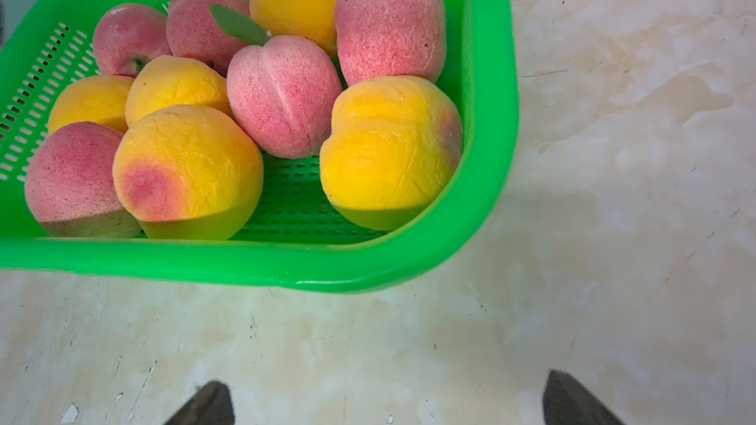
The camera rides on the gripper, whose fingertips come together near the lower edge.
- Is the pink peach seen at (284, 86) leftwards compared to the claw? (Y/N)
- Y
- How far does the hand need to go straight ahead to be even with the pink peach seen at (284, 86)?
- 0.161 m
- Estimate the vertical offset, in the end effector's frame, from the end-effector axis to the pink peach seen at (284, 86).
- up 0.037 m
